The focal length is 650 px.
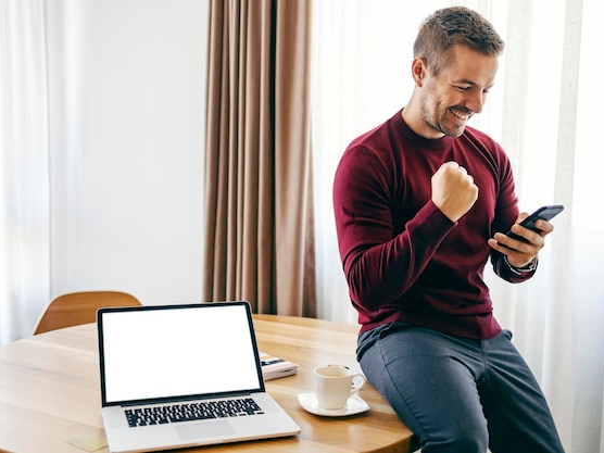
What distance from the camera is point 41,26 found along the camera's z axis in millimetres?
3100

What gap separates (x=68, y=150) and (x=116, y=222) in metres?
0.44

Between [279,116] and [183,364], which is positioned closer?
[183,364]

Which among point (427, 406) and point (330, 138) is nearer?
point (427, 406)

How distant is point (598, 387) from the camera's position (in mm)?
1991

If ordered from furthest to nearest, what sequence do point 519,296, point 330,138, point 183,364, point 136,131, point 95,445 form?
point 136,131 > point 330,138 > point 519,296 > point 183,364 > point 95,445

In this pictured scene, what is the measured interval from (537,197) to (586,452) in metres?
0.80

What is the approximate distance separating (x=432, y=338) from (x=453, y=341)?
0.20 ft

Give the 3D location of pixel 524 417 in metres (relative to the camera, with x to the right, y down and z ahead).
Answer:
(0.47, 0.41, 1.38)

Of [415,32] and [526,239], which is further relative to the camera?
[415,32]

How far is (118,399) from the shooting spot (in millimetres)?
1209

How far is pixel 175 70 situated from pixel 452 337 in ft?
6.64

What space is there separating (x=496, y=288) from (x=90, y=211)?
6.74 feet

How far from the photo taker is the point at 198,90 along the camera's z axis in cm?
291

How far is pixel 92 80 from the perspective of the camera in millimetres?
3181

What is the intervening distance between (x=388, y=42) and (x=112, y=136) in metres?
1.50

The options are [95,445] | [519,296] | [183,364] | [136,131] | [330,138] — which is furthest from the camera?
[136,131]

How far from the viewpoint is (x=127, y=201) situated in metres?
3.14

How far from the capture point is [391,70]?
7.59ft

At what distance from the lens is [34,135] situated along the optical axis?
3.10 metres

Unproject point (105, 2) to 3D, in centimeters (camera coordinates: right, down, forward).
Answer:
(-94, -108, 312)

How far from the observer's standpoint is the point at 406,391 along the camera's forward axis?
1.23m

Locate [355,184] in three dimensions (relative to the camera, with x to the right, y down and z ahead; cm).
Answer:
(12, -9, 143)
